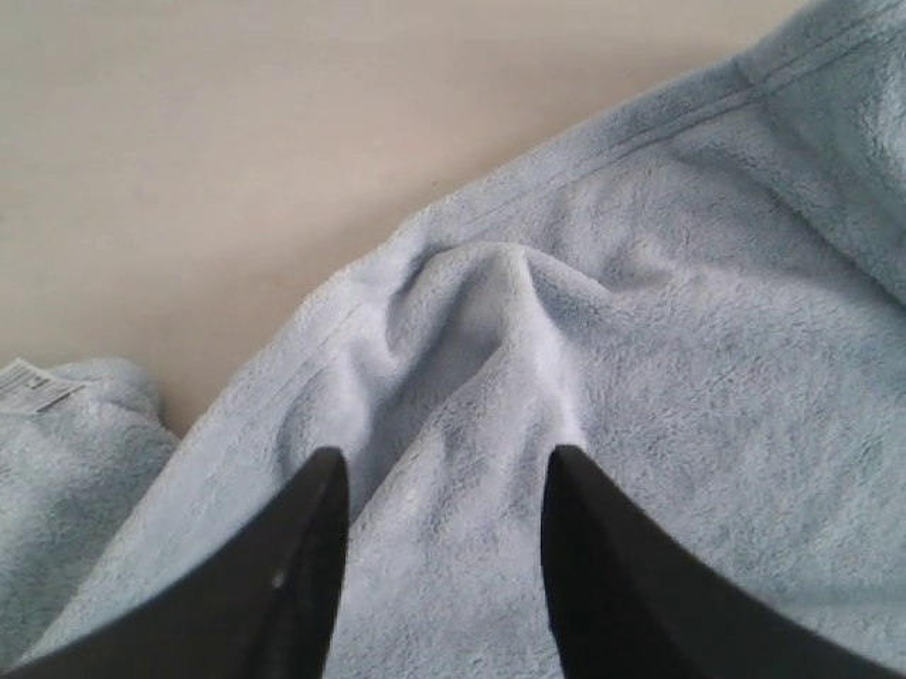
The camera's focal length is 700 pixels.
Q: How far forward must the end effector still travel before its fingertips draw level with the tag, in millimeters?
A: 173 millimetres
Q: What's the along-axis gap between the gripper tips and the towel at (668, 293), in millimeters?
A: 174 millimetres
Q: From the wrist camera, does the tag show up left or right of the gripper?
A: left
Q: Operator question: is the towel at (668, 293) on the right of the gripper? Return a boolean.
A: true
